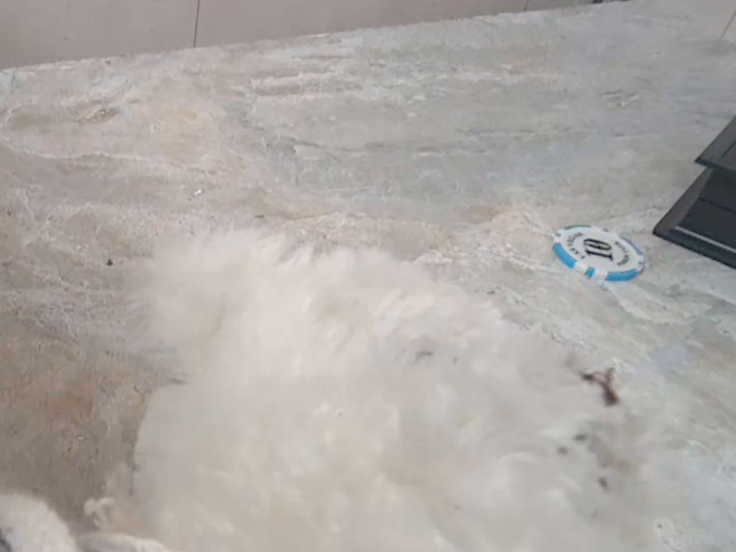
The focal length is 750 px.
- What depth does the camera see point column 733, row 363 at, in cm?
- 39.6 centimetres.
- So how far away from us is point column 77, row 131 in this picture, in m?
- 0.432 metres.
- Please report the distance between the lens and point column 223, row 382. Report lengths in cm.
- 17.4 centimetres.
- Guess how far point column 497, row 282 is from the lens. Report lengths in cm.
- 40.4 centimetres.
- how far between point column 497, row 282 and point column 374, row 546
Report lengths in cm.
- 26.6 centimetres.
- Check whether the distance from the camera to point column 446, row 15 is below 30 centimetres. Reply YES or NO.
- NO.
